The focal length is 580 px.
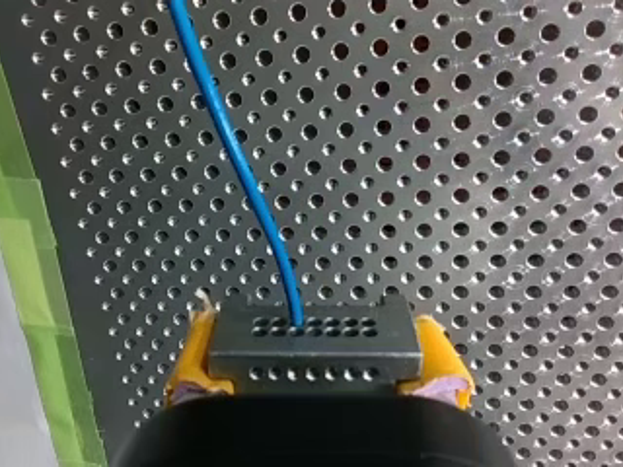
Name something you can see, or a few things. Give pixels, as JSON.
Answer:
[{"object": "blue cable", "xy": [242, 174]}]

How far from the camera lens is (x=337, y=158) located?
1.065 ft

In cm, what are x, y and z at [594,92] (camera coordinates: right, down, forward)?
(13.8, -6.9, 29.0)

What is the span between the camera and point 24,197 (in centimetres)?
36.8

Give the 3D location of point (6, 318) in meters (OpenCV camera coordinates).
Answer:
(-0.215, 0.060, 0.413)

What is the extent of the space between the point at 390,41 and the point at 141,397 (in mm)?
296

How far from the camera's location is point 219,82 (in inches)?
12.54

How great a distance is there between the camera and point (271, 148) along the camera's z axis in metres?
0.329

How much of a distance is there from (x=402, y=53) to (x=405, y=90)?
1.8 centimetres

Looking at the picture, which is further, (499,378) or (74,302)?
(74,302)

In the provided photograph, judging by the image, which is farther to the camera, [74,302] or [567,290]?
[74,302]

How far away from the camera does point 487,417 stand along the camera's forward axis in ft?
1.237

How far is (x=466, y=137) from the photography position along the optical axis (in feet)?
1.013

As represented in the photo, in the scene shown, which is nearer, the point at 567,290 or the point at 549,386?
the point at 567,290

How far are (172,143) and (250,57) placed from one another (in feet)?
0.227

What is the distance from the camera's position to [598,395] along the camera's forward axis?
0.358 meters

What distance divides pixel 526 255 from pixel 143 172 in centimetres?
22.7

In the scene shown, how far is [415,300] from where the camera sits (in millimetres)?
353
